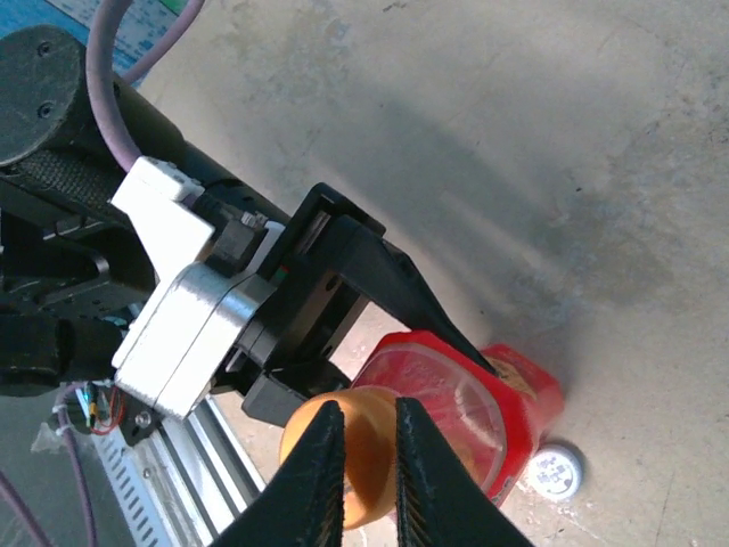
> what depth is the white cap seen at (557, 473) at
262 millimeters
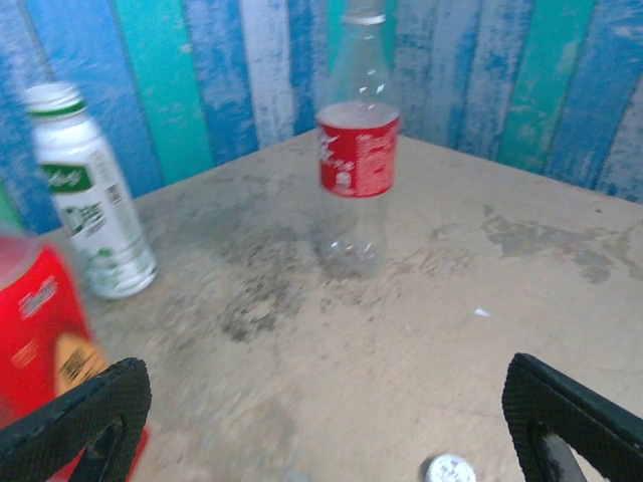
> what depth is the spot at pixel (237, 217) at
522 millimeters
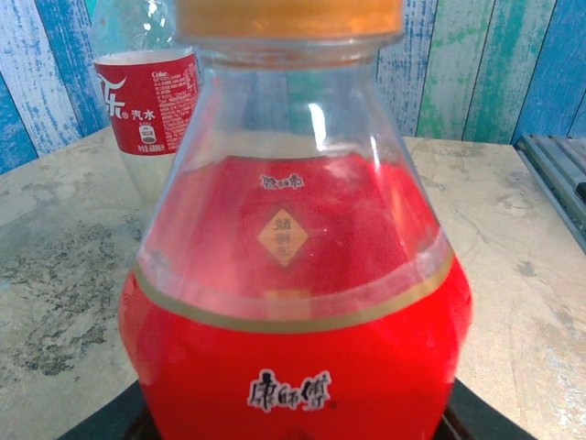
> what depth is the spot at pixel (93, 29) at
235 millimeters
